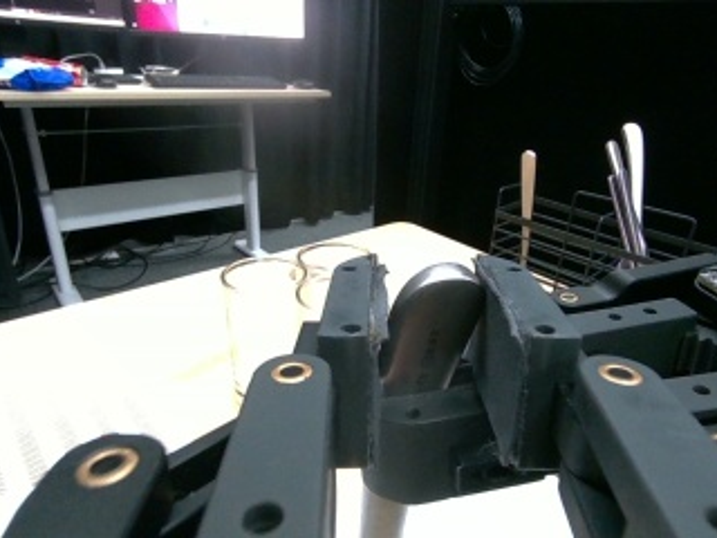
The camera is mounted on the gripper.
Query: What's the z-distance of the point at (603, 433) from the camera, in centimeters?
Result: Approximately 5.8 cm.
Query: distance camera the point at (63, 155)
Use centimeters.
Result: I'd say 177.5 cm.
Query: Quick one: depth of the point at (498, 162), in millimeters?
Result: 1525 mm from the camera.
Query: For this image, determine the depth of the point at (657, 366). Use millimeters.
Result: The point at (657, 366) sits about 128 mm away.
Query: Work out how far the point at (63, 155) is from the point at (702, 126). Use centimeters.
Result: Roughly 196.5 cm.
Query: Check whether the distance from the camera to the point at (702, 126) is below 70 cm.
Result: no
